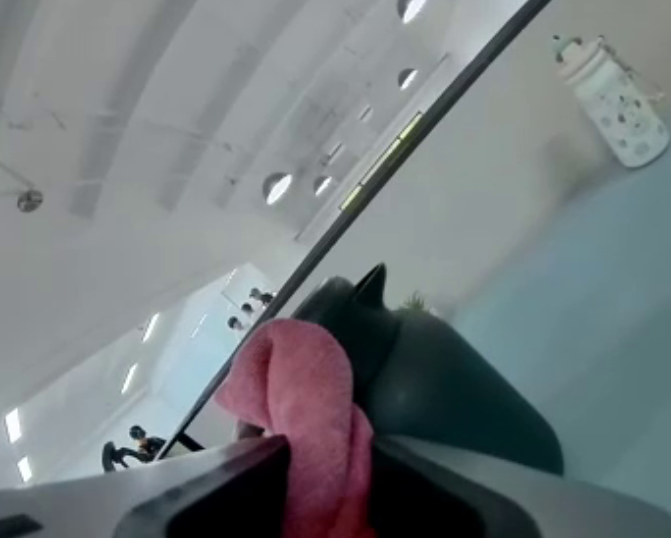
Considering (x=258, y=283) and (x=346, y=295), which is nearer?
(x=346, y=295)

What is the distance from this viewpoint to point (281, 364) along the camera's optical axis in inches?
3.76

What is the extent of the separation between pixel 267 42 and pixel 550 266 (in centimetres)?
436.3

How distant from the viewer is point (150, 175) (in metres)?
3.458

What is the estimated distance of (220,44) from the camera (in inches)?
115.22

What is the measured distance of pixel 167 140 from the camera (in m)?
3.349

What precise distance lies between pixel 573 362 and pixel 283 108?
5.301 metres

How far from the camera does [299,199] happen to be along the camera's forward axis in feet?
20.917

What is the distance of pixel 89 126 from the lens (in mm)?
2256

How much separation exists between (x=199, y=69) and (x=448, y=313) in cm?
388.8

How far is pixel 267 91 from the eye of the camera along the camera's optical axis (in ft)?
13.361

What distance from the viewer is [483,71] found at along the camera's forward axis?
389 millimetres

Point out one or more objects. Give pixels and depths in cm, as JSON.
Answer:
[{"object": "kettle", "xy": [446, 376], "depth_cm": 14.1}, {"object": "cloth", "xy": [310, 533], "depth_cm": 7.0}]

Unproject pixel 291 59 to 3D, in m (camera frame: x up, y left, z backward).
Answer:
(3.110, 0.648, -3.905)

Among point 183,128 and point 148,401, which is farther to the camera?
point 148,401

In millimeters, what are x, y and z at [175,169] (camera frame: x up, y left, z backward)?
(1430, 2265, -3837)

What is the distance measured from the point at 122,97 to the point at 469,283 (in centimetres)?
354.9

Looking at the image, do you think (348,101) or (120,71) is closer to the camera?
(120,71)
